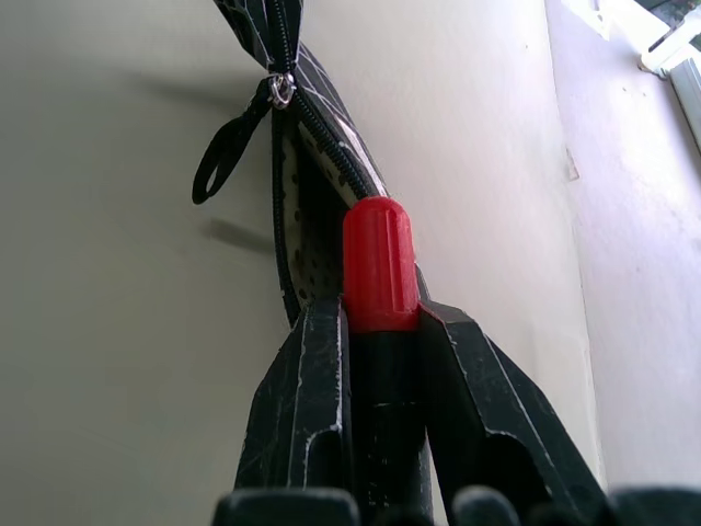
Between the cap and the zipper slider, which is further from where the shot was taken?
the zipper slider

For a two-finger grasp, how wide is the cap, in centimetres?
1.6 centimetres

